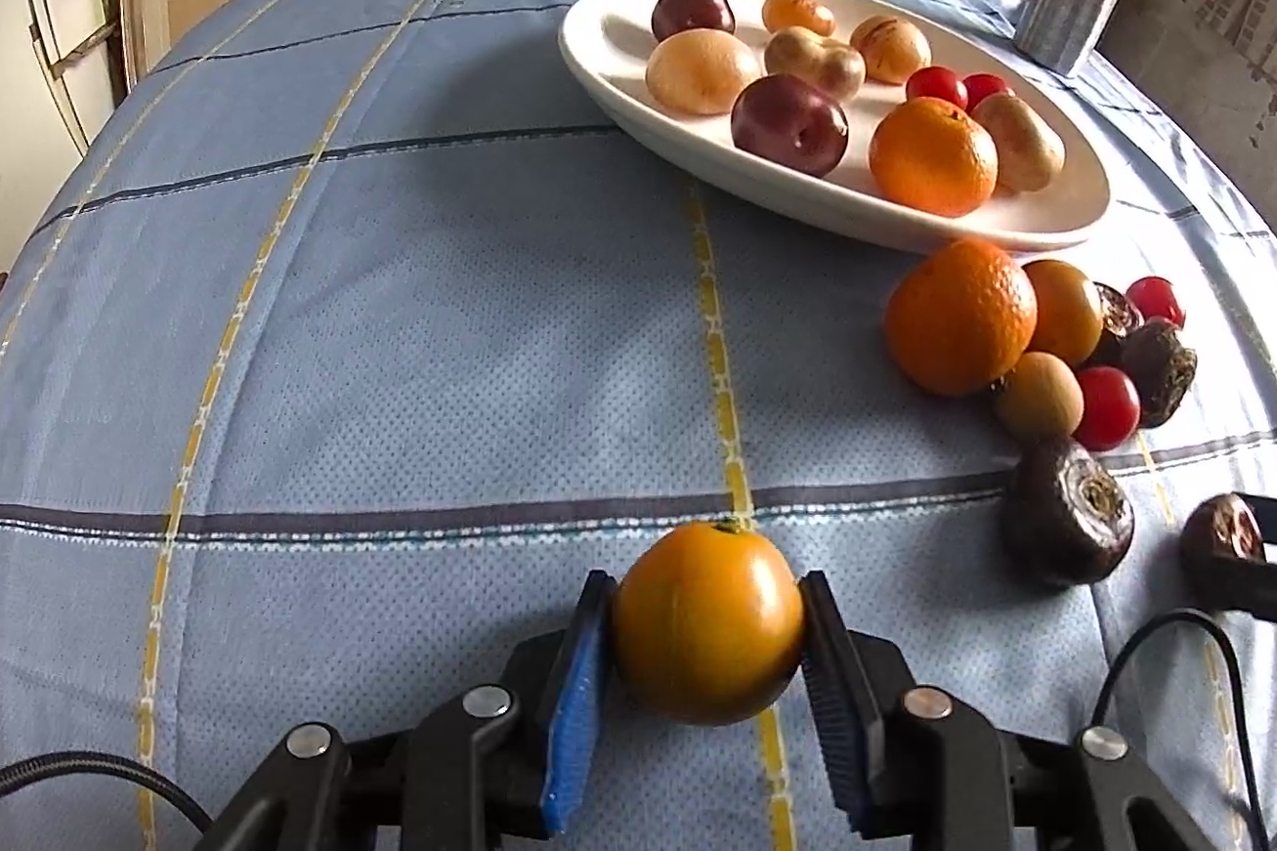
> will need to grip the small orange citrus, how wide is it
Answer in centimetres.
3.5 cm.
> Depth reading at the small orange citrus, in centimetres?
9.5 cm.
